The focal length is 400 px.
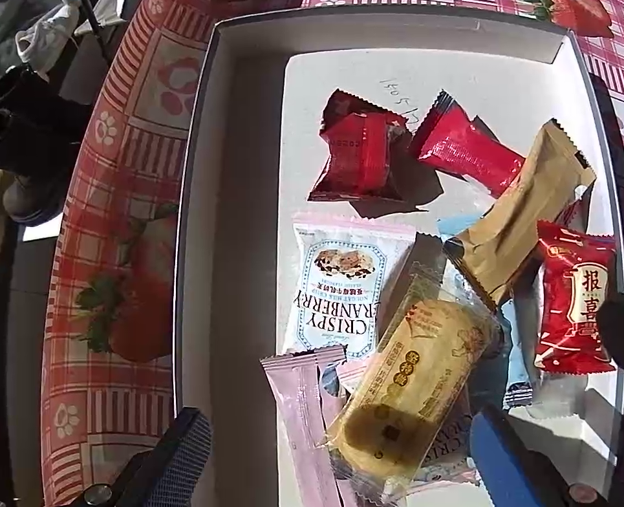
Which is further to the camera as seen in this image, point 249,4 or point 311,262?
point 249,4

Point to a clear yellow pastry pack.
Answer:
(414, 384)

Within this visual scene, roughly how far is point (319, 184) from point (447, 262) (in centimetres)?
7.3

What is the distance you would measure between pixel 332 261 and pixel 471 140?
0.297 feet

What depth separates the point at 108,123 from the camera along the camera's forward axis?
186 mm

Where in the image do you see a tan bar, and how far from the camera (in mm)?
(524, 209), 156 mm

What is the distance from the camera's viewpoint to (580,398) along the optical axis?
164mm

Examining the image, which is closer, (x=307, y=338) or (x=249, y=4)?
(x=307, y=338)

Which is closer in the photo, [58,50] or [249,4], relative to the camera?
[249,4]

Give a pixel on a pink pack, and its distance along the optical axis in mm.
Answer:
(310, 436), 169 mm

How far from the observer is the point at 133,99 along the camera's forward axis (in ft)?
0.66

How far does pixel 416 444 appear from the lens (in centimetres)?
14.0

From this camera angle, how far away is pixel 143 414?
0.638 feet

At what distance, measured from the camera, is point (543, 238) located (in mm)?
149

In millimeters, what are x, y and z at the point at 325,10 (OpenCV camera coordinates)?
(5, -137, 194)

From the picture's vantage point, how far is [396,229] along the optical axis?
181mm

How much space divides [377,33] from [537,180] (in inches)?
4.97

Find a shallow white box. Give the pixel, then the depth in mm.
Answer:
[196, 254], 193 mm

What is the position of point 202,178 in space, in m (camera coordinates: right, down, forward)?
(-0.057, -0.040, 0.200)

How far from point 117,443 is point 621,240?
0.28 meters

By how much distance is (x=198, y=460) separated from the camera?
3.92 inches

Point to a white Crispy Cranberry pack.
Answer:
(337, 288)

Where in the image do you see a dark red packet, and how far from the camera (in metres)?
(359, 158), 0.177 metres
